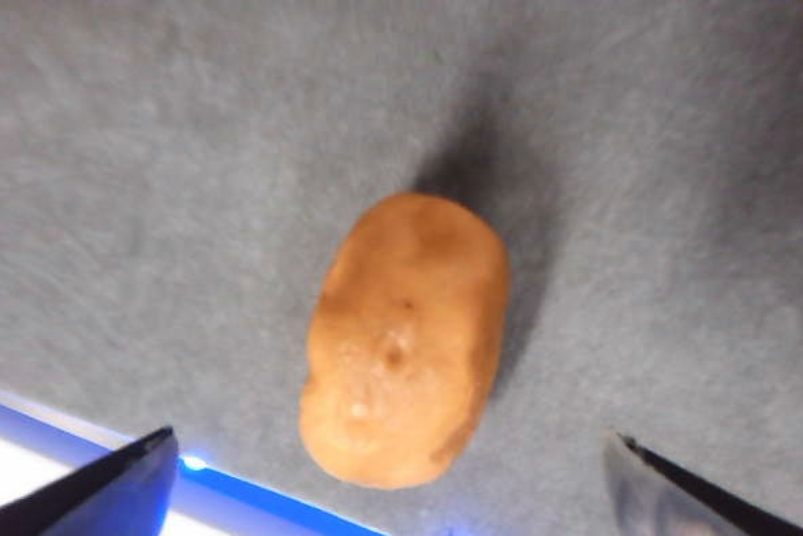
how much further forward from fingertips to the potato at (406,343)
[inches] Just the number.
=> 1.7
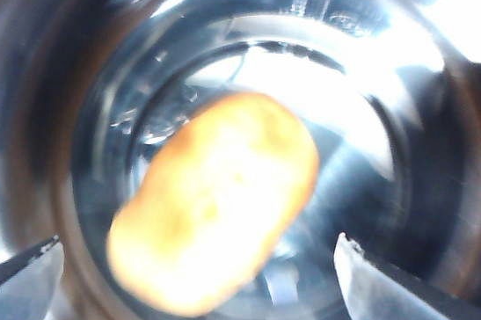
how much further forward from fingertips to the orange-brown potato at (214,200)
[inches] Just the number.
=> 0.5
